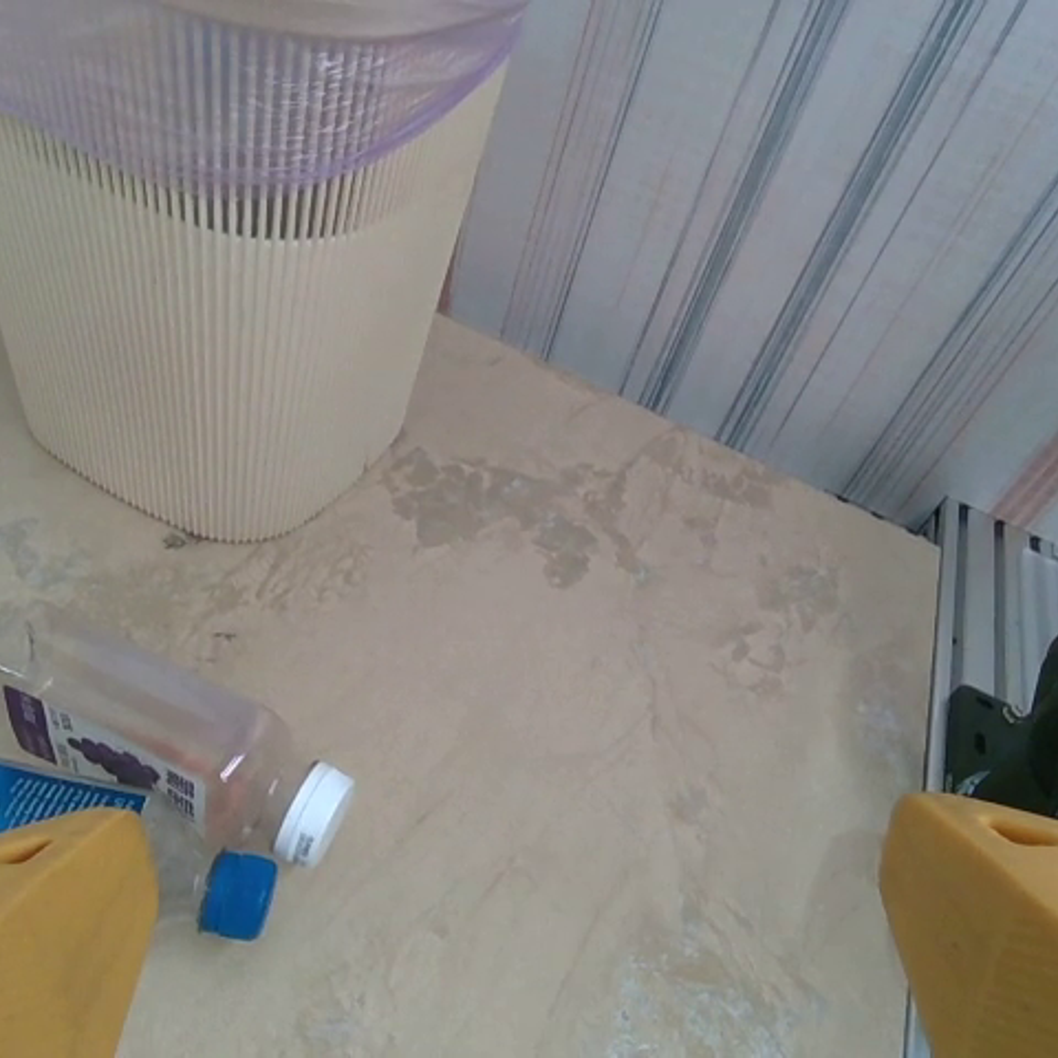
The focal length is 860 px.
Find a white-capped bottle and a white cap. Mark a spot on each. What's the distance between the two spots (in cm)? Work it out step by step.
White-capped bottle: pixel (87, 704), depth ≈ 33.8 cm
White cap: pixel (314, 821), depth ≈ 33.9 cm
Offset in the image plane ≈ 10.1 cm
Depth offset = 33.9 - 33.8 = 0.1 cm
Straight-line distance = √(offset in the image plane² + depth offset²) = √(10.1² + 0.1²) = 10.1 cm
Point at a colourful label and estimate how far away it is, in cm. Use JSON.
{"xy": [58, 737], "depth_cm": 35.1}
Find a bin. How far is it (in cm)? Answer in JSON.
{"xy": [214, 188], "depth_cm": 32.4}
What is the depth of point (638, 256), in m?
0.696
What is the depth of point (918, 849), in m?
0.086
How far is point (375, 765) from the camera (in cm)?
41.6
